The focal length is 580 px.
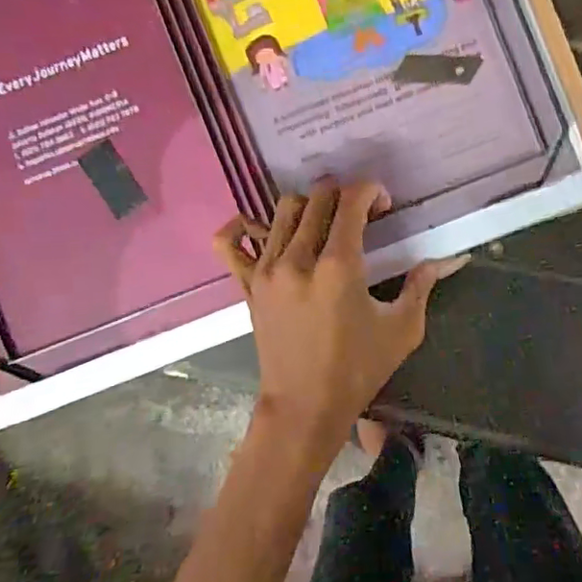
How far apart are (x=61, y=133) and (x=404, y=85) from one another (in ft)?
0.714

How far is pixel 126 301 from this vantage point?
387 millimetres

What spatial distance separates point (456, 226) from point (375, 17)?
0.459ft

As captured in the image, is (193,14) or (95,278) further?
(95,278)

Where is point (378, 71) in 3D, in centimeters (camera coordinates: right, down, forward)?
(5.5, -13.7, 33.9)

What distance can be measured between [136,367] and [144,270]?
6.1cm

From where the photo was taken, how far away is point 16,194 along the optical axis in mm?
376

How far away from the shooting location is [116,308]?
0.388 metres

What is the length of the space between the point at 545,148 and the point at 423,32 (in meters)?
0.105

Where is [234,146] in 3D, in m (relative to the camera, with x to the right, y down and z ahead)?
(-0.034, -0.091, 0.355)

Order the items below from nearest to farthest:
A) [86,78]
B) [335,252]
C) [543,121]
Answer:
[335,252], [543,121], [86,78]

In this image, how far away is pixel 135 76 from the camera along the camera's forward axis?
1.179 ft

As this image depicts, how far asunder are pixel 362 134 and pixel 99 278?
0.625ft

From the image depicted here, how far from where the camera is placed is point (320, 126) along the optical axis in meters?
0.349

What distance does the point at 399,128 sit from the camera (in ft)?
1.128

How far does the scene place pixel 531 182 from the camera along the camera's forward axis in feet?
1.110

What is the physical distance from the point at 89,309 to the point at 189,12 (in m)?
0.197

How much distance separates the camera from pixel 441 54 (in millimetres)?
331

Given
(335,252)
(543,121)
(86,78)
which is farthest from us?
(86,78)

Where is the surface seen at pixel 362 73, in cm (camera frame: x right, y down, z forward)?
(4.4, -13.6, 34.0)

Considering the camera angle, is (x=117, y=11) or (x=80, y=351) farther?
(x=80, y=351)

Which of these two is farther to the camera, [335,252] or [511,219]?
[511,219]

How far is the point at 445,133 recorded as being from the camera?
0.341 metres
